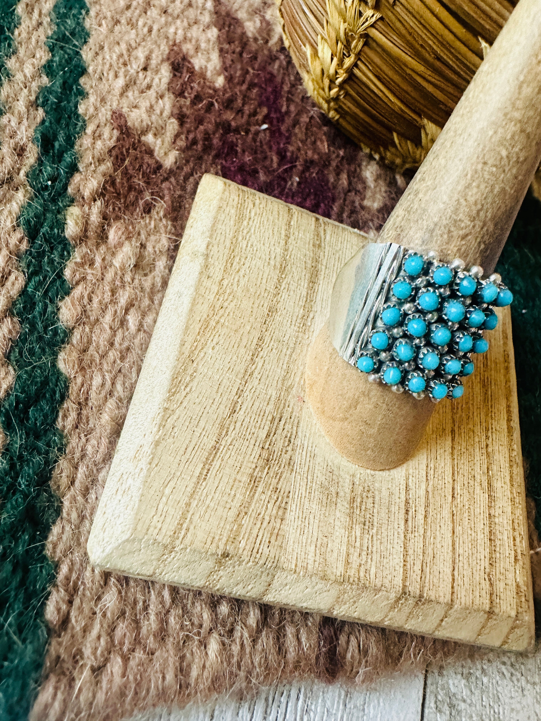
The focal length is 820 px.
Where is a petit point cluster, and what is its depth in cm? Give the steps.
Position in the image: (432, 327)
Edges: (389, 385), (477, 265)
Size in pixels = sqrt((477 - 389)^2 + (385 - 265)^2) = 149 px
True size ≈ 2.1 cm
Depth = focal length * true size / size in pixels = 820 * 2.1 / 149 = 11.6 cm
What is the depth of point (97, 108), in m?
0.159
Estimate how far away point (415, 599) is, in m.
0.123
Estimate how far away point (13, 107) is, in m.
0.154
